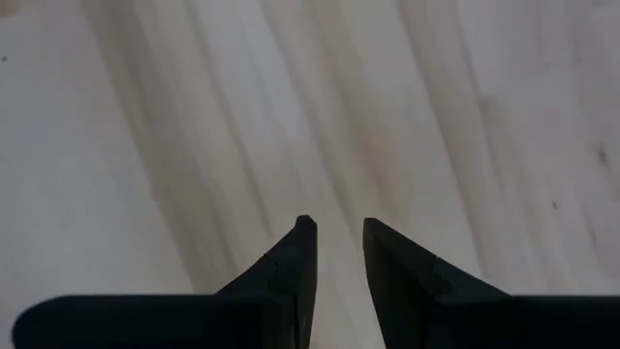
<question>At what distance from the camera does the spot at (530, 278) appear, in cm?</question>
<answer>15.2 centimetres.</answer>
<question>Estimate how far from the lens the spot at (520, 212) is. In cm, please.</question>
<answer>14.8 centimetres.</answer>
<question>How much distance separates the camera from the spot at (352, 91), in cm?</question>
<answer>14.8 centimetres.</answer>
